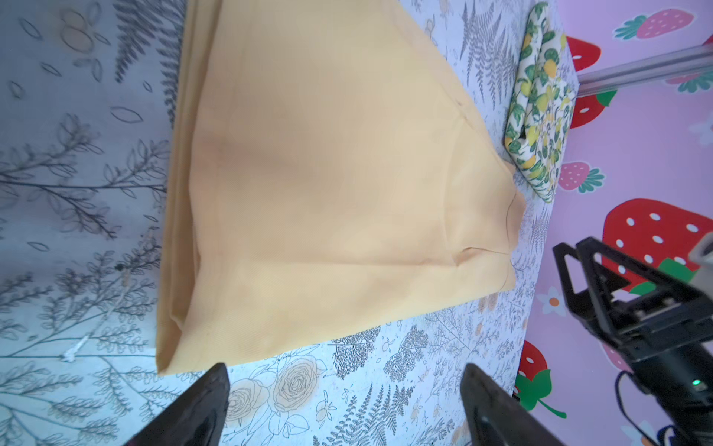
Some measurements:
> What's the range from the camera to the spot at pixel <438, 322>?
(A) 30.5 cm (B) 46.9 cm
(A)
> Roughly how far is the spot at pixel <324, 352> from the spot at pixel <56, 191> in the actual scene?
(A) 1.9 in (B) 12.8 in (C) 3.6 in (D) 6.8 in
(D)
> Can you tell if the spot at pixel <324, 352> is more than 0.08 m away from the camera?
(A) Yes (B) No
(A)
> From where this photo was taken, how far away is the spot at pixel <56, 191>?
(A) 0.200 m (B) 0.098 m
(B)
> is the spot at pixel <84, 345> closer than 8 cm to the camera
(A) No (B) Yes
(A)
